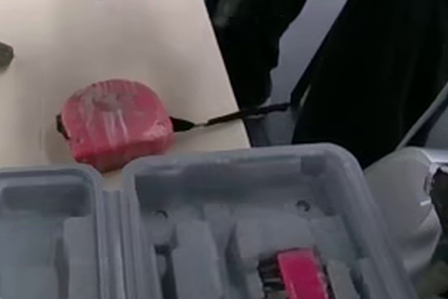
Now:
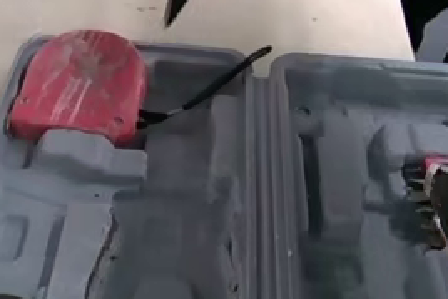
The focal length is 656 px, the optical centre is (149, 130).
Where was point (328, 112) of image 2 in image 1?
[184, 214]
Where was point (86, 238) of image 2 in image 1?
out of view
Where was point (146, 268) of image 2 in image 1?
out of view
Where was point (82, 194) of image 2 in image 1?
out of view
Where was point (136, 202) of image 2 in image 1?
out of view
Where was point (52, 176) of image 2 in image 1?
out of view
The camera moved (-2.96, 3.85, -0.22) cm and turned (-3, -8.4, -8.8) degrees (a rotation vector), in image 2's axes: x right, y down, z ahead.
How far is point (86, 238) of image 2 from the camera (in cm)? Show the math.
Same point in image 1: out of view, so can't triangulate
Depth ~ 25.3 cm
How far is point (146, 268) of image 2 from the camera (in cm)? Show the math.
Same point in image 1: out of view, so can't triangulate
Depth ~ 24.6 cm
